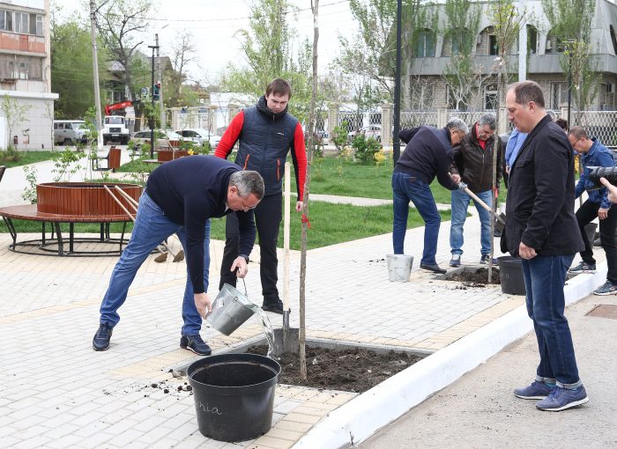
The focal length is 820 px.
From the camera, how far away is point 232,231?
6949mm

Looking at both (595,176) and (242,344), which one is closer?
(242,344)

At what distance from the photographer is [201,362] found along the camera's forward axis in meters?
4.44

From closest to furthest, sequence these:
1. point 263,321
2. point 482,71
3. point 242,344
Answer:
point 263,321 → point 242,344 → point 482,71

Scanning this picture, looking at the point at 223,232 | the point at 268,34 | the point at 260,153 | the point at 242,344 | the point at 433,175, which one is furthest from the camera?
the point at 268,34

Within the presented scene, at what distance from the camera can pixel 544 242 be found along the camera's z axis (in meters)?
4.85

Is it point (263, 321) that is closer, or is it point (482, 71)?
point (263, 321)

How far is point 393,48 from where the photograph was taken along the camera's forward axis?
5206 centimetres

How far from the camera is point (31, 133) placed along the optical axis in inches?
2032

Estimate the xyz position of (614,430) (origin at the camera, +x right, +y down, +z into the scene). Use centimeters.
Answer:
(173, 117, 464)

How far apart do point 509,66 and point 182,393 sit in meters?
51.1

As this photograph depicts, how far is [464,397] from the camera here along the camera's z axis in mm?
5316

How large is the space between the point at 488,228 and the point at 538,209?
5.45 m

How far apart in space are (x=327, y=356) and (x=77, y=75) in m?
69.0

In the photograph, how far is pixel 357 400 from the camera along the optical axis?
4691mm

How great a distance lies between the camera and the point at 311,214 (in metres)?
15.6

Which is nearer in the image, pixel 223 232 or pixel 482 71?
pixel 223 232

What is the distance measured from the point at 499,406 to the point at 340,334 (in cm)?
172

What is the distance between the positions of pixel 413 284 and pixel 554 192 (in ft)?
14.0

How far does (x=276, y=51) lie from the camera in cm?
2234

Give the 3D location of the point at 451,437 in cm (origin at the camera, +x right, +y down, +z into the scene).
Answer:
(80, 118, 456)

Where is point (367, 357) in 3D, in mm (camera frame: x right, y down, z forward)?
(425, 954, 5859)

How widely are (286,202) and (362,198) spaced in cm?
1422
